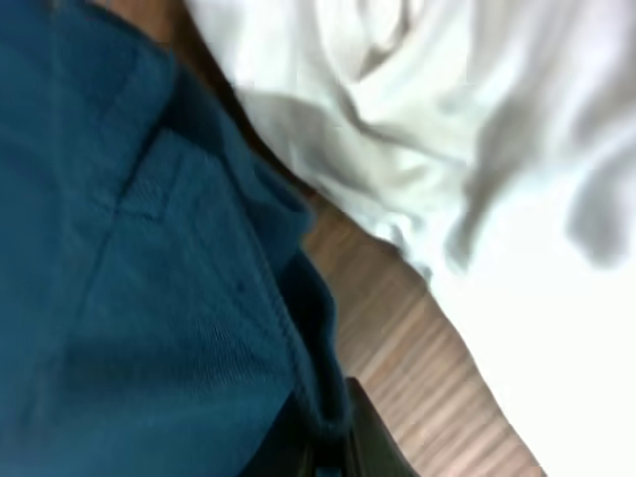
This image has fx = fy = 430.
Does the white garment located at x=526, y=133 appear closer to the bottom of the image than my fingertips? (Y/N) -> N
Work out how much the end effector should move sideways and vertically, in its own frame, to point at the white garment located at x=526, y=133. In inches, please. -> 1.9 to the right, 2.0 up
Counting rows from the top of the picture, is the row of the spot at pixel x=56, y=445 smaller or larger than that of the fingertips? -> larger
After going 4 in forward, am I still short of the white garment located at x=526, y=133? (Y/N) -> N
